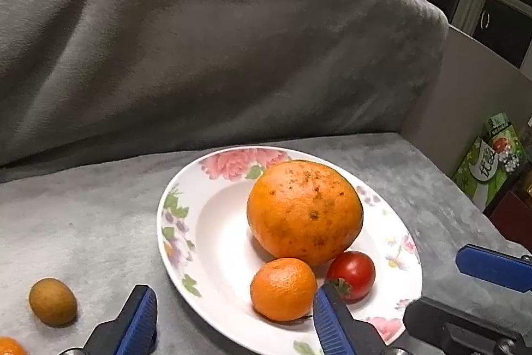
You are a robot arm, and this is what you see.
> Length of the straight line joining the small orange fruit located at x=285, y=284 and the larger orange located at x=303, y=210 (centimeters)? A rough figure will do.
4 centimeters
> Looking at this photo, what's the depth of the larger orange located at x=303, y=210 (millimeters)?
186 millimeters
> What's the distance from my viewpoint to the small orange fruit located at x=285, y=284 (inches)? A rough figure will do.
7 inches
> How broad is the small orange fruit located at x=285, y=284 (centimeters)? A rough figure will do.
4 centimeters
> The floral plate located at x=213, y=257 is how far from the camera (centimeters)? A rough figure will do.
20 centimeters
